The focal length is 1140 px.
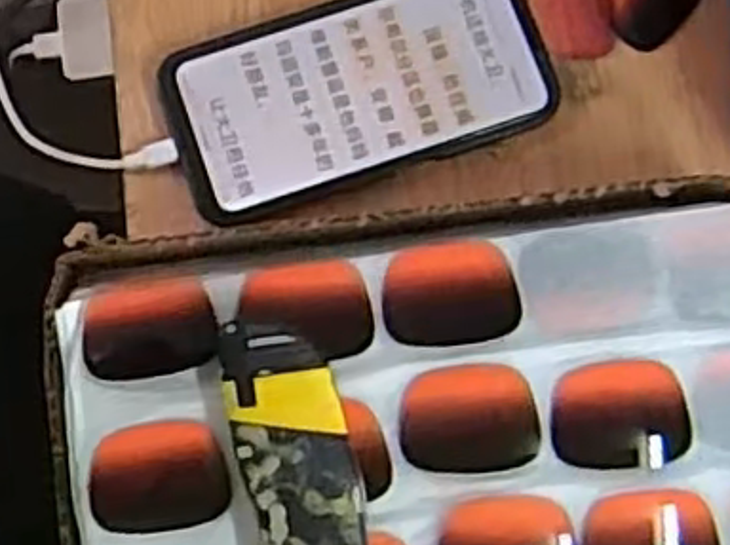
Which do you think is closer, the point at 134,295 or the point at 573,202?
the point at 134,295

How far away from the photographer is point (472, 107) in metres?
0.503

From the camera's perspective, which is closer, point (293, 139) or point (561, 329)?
point (561, 329)

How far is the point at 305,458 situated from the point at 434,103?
183mm

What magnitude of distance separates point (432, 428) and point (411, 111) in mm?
151

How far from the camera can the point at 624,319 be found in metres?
0.426

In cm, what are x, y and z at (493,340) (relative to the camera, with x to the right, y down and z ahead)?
(4.5, 2.4, 42.0)

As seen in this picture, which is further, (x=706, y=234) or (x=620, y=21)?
(x=620, y=21)

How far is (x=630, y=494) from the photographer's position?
16.57 inches

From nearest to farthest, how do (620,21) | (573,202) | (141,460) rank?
(141,460) → (573,202) → (620,21)

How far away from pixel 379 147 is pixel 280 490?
16.9 cm

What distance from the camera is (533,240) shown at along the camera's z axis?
1.396 feet

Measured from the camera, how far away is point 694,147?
0.516 m

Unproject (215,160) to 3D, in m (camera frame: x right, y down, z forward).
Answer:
(-0.064, -0.048, 0.487)

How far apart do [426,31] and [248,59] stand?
80mm

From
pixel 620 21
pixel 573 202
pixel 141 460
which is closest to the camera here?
pixel 141 460

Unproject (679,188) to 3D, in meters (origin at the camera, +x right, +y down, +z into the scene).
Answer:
(0.120, -0.033, 0.457)

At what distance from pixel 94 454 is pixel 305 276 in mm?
98

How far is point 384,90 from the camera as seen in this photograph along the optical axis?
0.500 m

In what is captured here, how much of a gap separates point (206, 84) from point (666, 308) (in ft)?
0.686

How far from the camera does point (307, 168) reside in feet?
1.607

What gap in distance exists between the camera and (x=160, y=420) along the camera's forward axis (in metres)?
0.407

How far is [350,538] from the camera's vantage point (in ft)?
1.282
